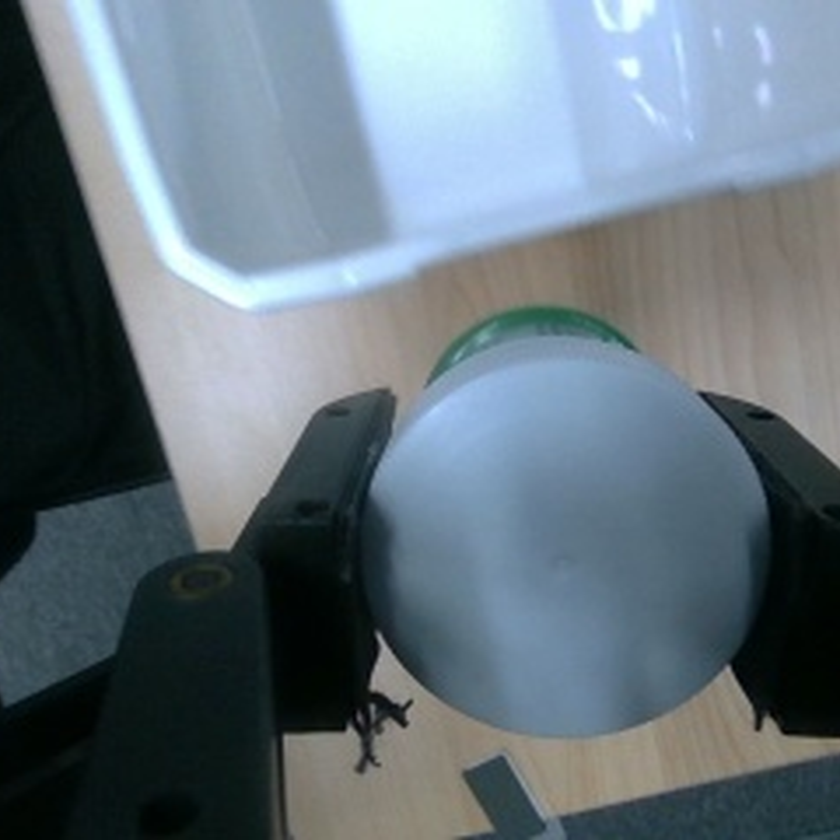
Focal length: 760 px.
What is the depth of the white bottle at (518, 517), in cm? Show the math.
True span ~ 4.4 cm
Opposite edges: (386, 451), (746, 631)
Span in the image = sqrt((746 - 386)**2 + (631 - 451)**2) = 402 px
Depth = focal length * true span / span in the image = 760 * 4.4 / 402 = 8.3 cm
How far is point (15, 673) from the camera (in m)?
0.96
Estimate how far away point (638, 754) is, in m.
0.34
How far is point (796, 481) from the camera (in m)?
0.08
